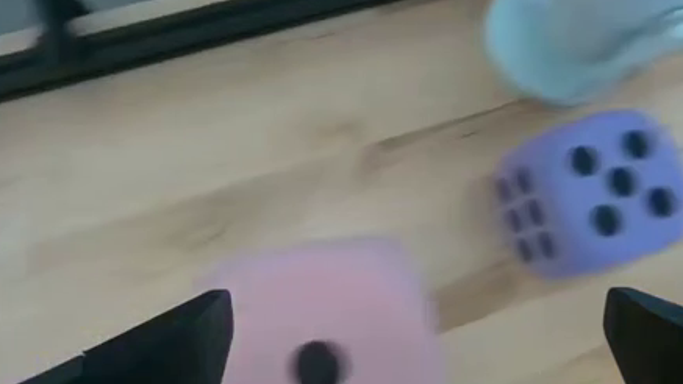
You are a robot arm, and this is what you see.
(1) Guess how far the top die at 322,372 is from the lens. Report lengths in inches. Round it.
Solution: approx. 6in
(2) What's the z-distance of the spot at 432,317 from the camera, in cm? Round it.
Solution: approx. 32cm
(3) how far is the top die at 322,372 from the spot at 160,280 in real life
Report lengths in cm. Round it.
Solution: approx. 19cm
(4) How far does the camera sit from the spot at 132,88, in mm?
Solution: approx. 342mm
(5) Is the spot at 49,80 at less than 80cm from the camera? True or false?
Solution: true
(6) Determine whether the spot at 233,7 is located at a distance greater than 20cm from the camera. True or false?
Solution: true
